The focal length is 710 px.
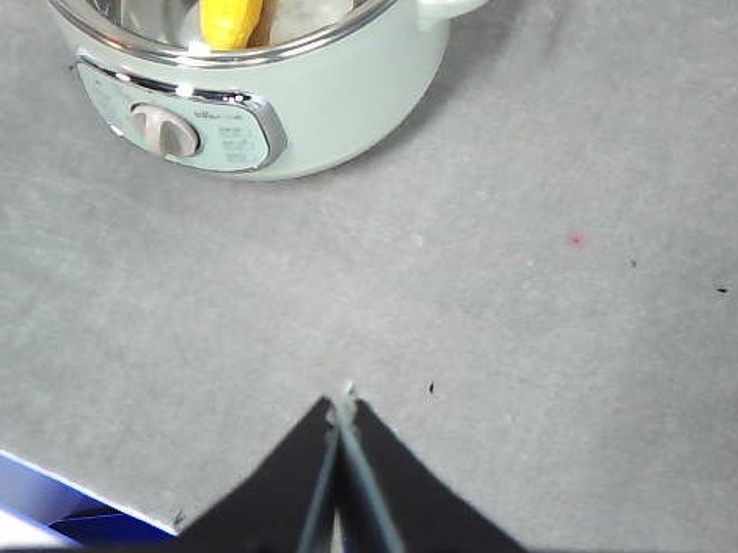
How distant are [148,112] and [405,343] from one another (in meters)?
0.198

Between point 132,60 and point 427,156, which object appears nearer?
point 132,60

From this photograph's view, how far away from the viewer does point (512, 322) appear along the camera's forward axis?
434 millimetres

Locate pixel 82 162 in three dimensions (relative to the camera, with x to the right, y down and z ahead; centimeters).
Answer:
(-19.7, -7.8, 48.2)

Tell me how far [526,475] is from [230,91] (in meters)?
0.264

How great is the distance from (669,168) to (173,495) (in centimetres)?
36.9

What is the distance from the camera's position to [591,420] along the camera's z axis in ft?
1.349

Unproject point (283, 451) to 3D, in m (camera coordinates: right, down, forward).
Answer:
(-0.012, 0.026, 0.103)

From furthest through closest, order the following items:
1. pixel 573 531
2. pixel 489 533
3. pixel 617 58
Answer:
1. pixel 617 58
2. pixel 573 531
3. pixel 489 533

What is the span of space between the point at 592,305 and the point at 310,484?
1.219 feet

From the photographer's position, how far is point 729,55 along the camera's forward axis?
19.52 inches

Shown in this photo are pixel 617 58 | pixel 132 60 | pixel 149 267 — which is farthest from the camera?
pixel 617 58

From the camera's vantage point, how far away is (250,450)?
0.410m

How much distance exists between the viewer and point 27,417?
1.377 feet

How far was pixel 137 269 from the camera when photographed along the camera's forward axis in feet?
1.486

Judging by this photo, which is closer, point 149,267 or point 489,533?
point 489,533

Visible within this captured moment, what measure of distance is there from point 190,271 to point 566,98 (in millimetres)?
278

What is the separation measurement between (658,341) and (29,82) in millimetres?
461

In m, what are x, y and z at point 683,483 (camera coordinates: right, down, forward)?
(0.173, 0.114, 0.398)

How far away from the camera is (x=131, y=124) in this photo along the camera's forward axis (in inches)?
15.44

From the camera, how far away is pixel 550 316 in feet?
1.424

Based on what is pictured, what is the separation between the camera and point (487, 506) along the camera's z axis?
1.300 feet

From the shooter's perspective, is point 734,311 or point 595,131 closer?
point 734,311
